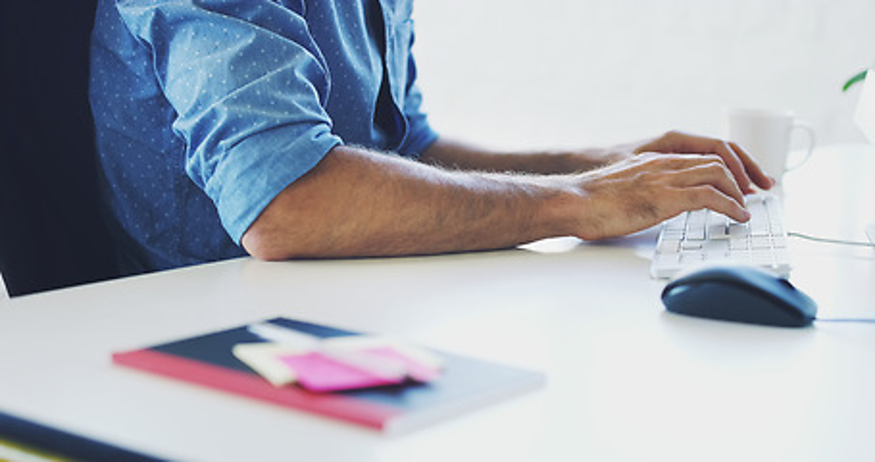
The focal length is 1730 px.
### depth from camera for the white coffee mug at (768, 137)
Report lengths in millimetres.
1932

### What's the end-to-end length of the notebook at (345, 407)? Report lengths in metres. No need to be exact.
0.25

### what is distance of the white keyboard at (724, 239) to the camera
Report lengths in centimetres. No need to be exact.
145

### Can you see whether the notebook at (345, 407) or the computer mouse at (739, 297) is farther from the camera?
computer mouse

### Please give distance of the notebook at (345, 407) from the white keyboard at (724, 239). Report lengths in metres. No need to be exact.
0.56

